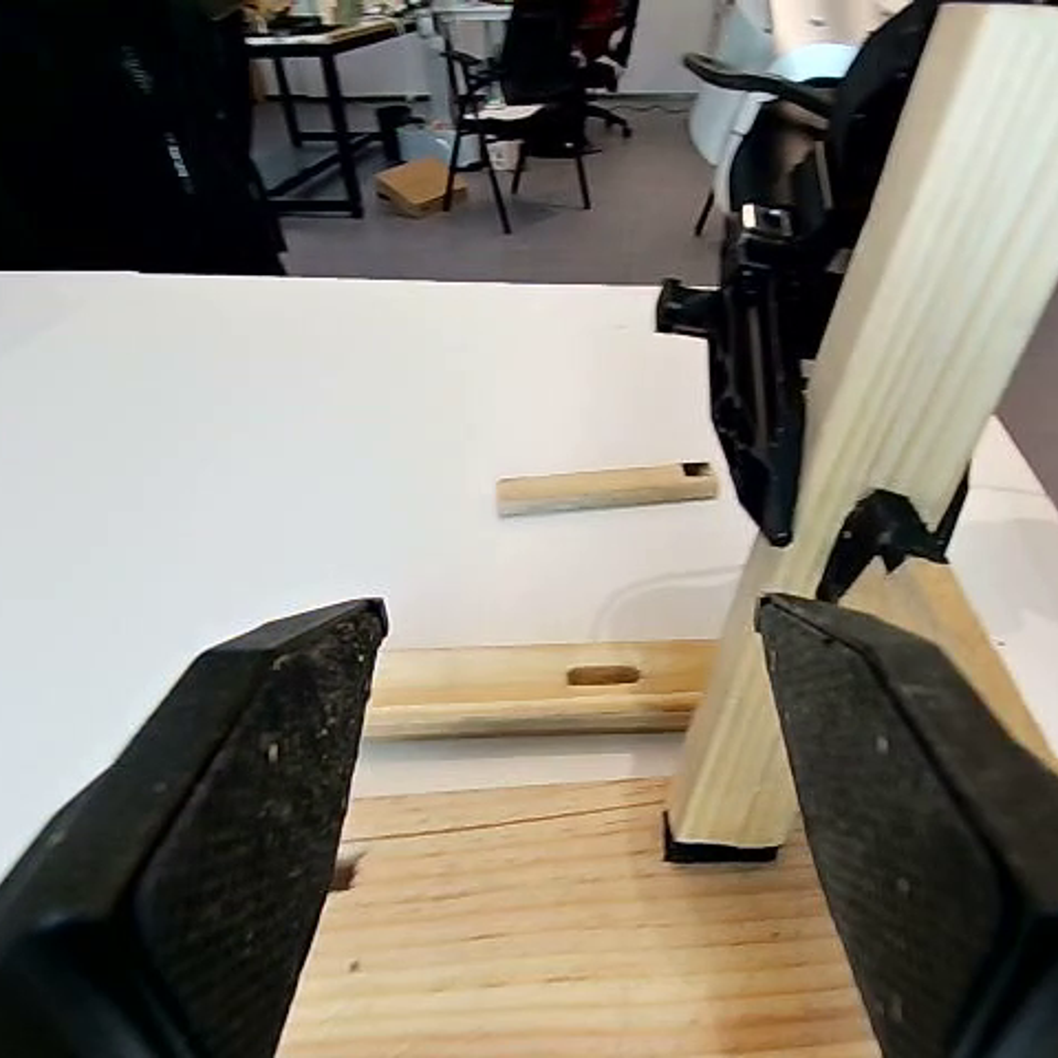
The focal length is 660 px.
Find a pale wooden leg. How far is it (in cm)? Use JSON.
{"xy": [1023, 98], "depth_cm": 12.5}
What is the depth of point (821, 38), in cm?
21.8
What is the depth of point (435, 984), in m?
0.20
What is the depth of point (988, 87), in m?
0.12
